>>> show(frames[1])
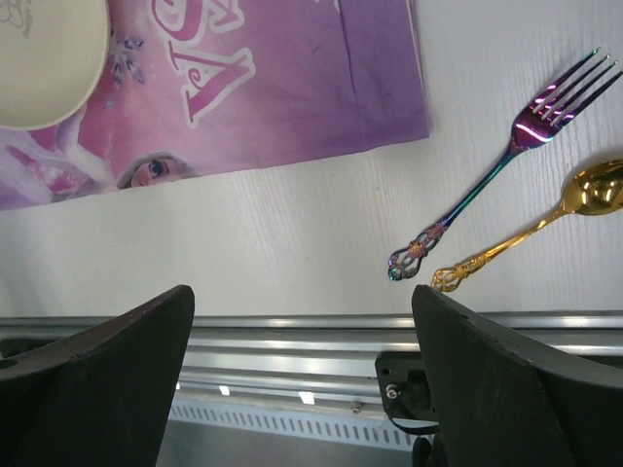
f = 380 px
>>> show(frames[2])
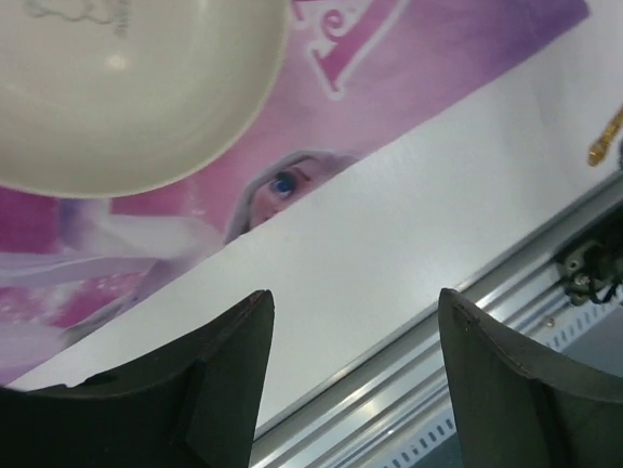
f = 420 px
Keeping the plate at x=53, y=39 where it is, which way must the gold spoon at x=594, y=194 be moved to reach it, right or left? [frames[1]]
Left.
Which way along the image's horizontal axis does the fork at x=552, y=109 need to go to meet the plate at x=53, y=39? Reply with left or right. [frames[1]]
Left.
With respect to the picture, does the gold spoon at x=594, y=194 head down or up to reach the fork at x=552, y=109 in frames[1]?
Up.
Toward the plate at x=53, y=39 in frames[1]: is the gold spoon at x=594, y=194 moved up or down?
Up.
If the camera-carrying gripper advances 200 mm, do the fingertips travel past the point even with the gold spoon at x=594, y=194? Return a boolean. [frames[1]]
True
